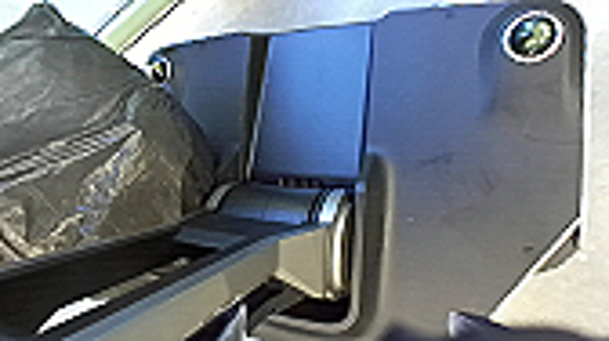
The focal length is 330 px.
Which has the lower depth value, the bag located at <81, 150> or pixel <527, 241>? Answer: bag located at <81, 150>
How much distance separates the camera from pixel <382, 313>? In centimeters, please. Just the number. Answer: 37.4
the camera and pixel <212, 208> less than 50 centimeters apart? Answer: yep
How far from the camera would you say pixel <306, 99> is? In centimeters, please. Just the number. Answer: 50.0
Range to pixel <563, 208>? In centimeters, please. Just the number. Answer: 34.2
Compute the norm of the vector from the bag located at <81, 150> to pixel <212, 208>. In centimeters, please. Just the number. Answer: 14.2
